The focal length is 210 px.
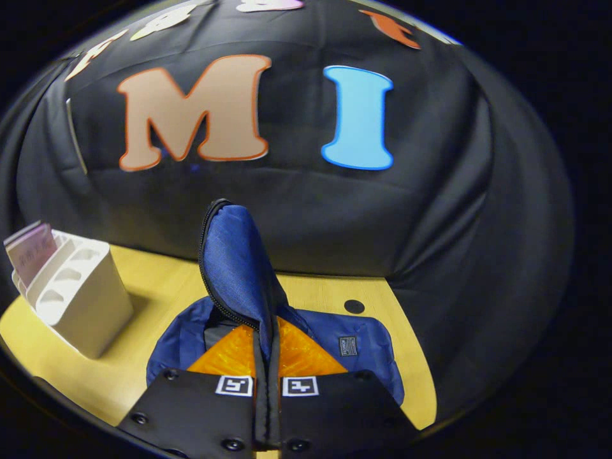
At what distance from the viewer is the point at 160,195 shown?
429mm

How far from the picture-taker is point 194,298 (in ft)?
1.308

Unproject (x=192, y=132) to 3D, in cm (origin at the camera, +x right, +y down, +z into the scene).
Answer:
(-24.3, -25.3, 35.8)

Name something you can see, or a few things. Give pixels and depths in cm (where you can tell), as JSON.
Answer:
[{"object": "yellow table", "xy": [162, 280], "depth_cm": 42.8}, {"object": "white bookshelf", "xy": [87, 299]}, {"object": "blue schoolbag", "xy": [361, 347]}]

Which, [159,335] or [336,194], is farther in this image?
[336,194]

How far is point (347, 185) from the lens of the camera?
459 mm

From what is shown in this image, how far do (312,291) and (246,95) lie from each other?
0.555 m

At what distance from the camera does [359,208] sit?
48.7 cm

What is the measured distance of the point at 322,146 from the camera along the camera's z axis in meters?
0.416

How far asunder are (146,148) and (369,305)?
722mm

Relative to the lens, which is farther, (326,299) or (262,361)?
(326,299)

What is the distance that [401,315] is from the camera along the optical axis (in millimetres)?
437

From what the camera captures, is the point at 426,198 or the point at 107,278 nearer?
the point at 107,278

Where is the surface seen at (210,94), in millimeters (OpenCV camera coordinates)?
(-193, -349, 322)

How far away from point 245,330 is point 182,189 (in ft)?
1.507

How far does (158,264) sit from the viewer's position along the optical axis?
48.6 centimetres

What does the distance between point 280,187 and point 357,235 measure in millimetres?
243

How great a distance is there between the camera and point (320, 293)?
1.632 feet
